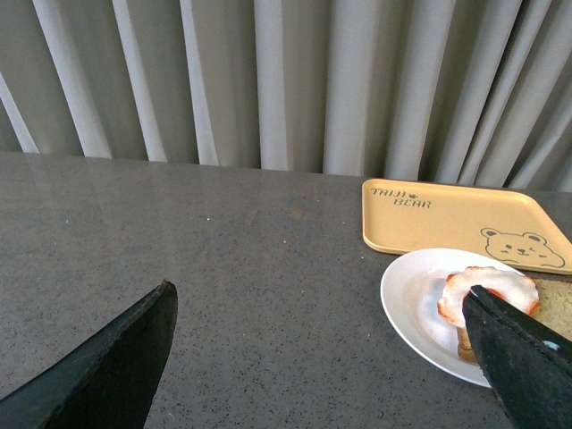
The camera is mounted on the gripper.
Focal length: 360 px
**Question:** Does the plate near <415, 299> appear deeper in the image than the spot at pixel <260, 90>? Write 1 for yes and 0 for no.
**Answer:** 0

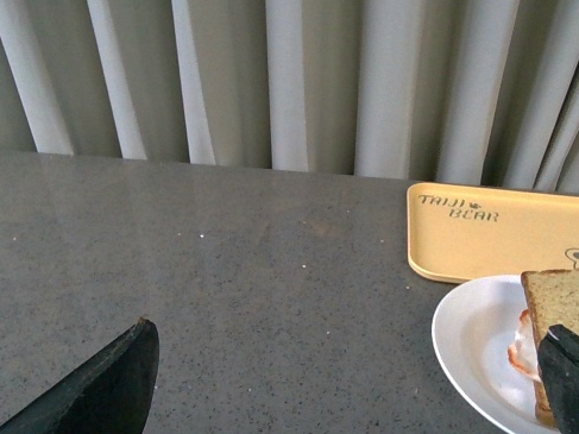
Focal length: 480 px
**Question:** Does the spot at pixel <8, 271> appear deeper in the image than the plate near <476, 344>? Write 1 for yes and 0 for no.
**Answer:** 1

